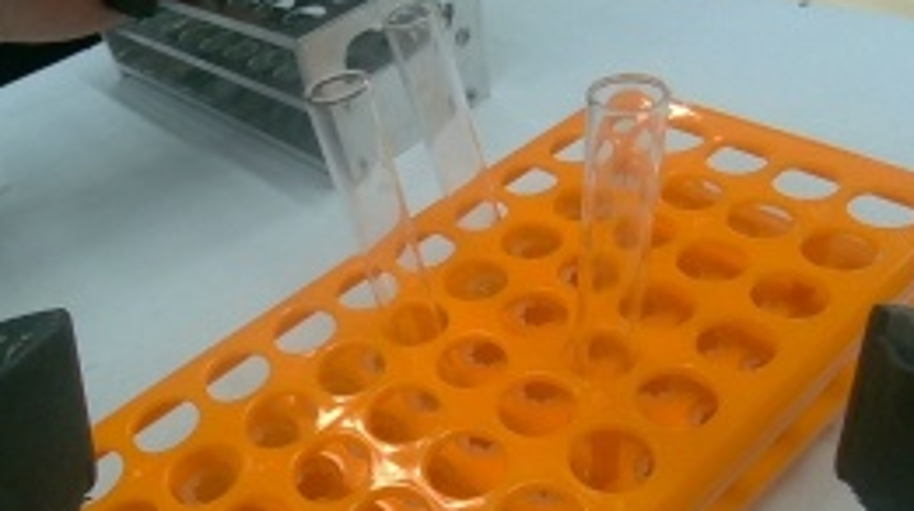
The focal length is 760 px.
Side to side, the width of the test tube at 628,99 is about 1.3 cm.
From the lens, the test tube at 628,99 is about 14.2 cm away.
